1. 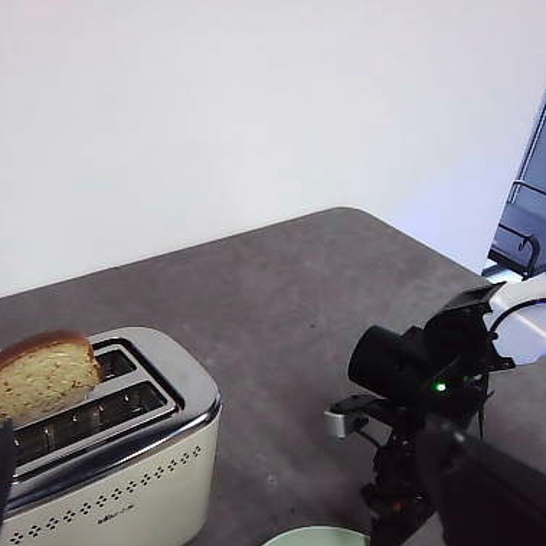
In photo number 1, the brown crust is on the left.
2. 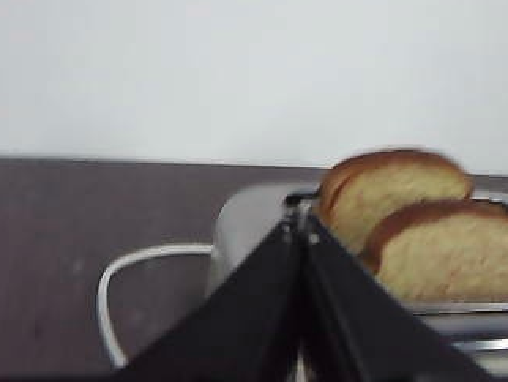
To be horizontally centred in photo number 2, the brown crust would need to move left.
